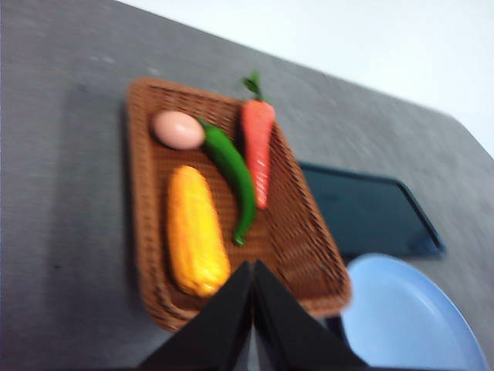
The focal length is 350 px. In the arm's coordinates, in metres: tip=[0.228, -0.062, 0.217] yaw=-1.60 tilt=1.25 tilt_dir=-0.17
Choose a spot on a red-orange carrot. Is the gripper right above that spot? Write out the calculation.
Red-orange carrot: pixel (258, 147)
Where the gripper would land: below the image
Gap right in the image ≈ 0.062 m
Gap up in the image ≈ 0.286 m
Image right, in the arm's axes = (cos(yaw), sin(yaw)) = (cos(-1.60), sin(-1.60)) = (-0.029, -1.000)
Image up, in the arm's axes = (-sin(yaw), cos(yaw)) = (1.000, -0.029)
Move = gap right · image right + gap up · image up = 0.062 · (-0.029, -1.000) + 0.286 · (1.000, -0.029) = (0.284, -0.070) m
New position = tip + move = (0.228, -0.062) + (0.284, -0.070) = (0.512, -0.132) m
Distance to move = √(0.284² + (-0.070)²) = 0.292 m
Lined up (within 0.02 m)? 0.292 ≥ 0.02, so no
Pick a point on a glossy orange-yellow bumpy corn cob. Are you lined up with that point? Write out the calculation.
Glossy orange-yellow bumpy corn cob: pixel (196, 232)
Where the gripper would land: below the image
Gap right in the image ≈ 0.004 m
Gap up in the image ≈ 0.131 m
Image right, in the arm's axes = (cos(yaw), sin(yaw)) = (cos(-1.60), sin(-1.60)) = (-0.029, -1.000)
Image up, in the arm's axes = (-sin(yaw), cos(yaw)) = (1.000, -0.029)
Move = gap right · image right + gap up · image up = 0.004 · (-0.029, -1.000) + 0.131 · (1.000, -0.029) = (0.131, -0.008) m
New position = tip + move = (0.228, -0.062) + (0.131, -0.008) = (0.359, -0.070) m
Distance to move = √(0.131² + (-0.008)²) = 0.131 m
Lined up (within 0.02 m)? 0.131 ≥ 0.02, so no
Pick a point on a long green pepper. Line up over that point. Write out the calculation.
Long green pepper: pixel (231, 175)
Where the gripper would land: below the image
Gap right in the image ≈ 0.039 m
Gap up in the image ≈ 0.250 m
Image right, in the arm's axes = (cos(yaw), sin(yaw)) = (cos(-1.60), sin(-1.60)) = (-0.029, -1.000)
Image up, in the arm's axes = (-sin(yaw), cos(yaw)) = (1.000, -0.029)
Move = gap right · image right + gap up · image up = 0.039 · (-0.029, -1.000) + 0.250 · (1.000, -0.029) = (0.249, -0.046) m
New position = tip + move = (0.228, -0.062) + (0.249, -0.046) = (0.477, -0.108) m
Distance to move = √(0.249² + (-0.046)²) = 0.253 m
Lined up to begin with (within 0.02 m)? 0.253 ≥ 0.02, so no
